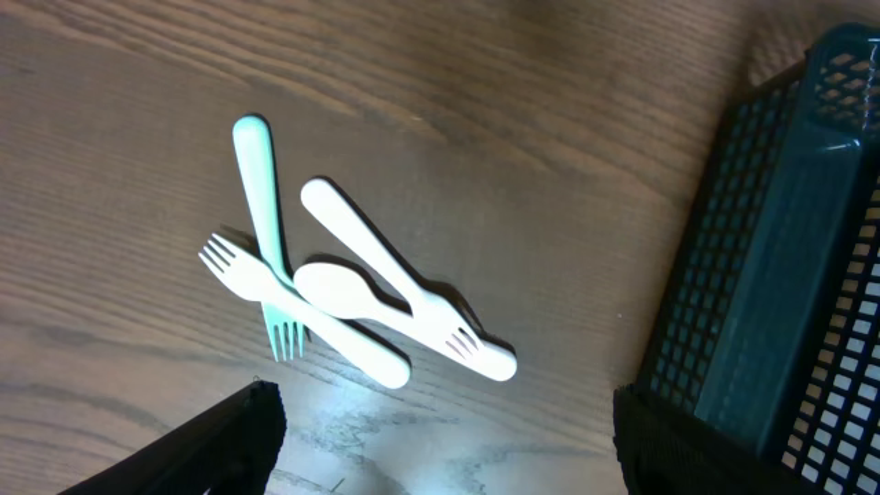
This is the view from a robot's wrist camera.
Q1. Depth to the white fork at pixel x=310, y=319, please.
Options: 61.9 centimetres | 29.6 centimetres
A1. 29.6 centimetres

Q2. From the tips of the fingers, how far forward along the approach axis is the white spoon at pixel x=337, y=290?
Options: 18.1 centimetres | 34.3 centimetres
A2. 18.1 centimetres

Q3. Relative to my gripper, is the teal fork at pixel x=256, y=193 on the left or the right?
Options: right | left
A3. left

